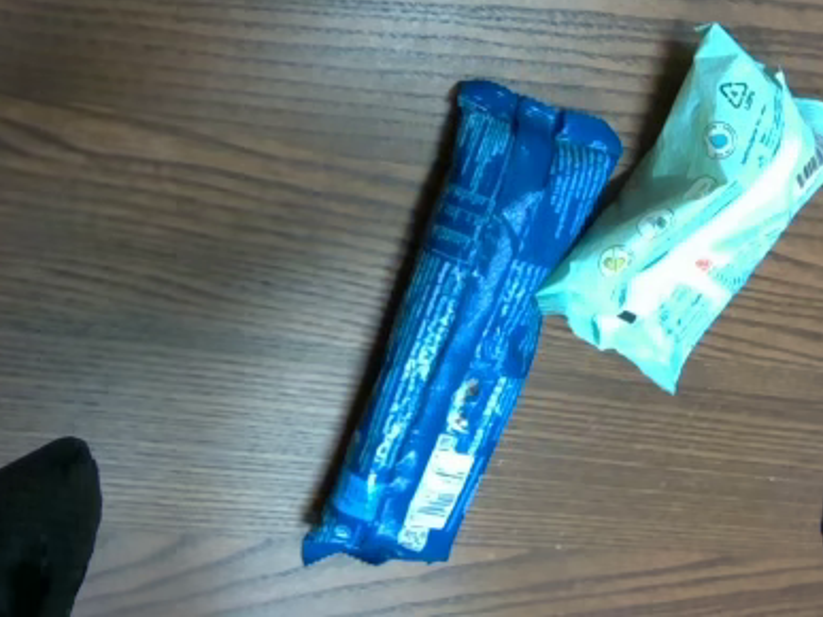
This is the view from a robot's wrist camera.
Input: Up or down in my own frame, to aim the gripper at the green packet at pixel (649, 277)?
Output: down
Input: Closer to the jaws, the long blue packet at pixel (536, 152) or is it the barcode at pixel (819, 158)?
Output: the long blue packet
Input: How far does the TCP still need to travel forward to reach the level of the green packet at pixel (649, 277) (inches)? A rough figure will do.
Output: 6 inches
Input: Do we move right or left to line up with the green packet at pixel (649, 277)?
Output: right
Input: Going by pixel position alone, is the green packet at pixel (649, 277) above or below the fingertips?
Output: above
